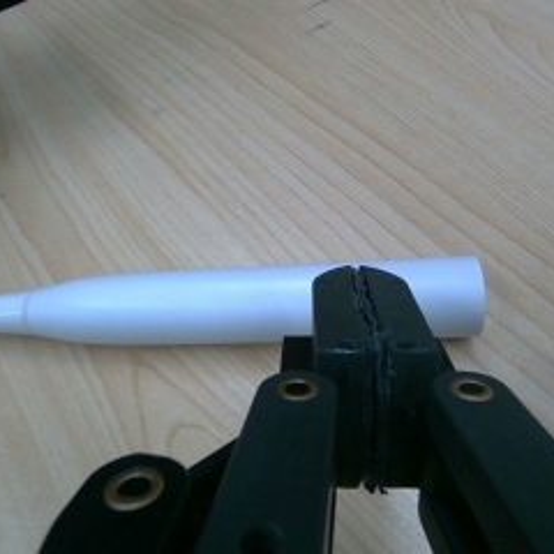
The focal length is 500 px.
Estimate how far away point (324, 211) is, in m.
0.20
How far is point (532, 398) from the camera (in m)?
0.15
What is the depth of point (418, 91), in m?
0.23
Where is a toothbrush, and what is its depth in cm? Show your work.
Location: (211, 305)
Edges: (153, 273), (155, 342)
Size in pixels = sqrt((155 - 153)**2 + (342 - 273)**2) = 69 px
True size ~ 2.3 cm
Distance from the camera = focal length * true size / size in pixels = 500 * 2.3 / 69 = 16.7 cm
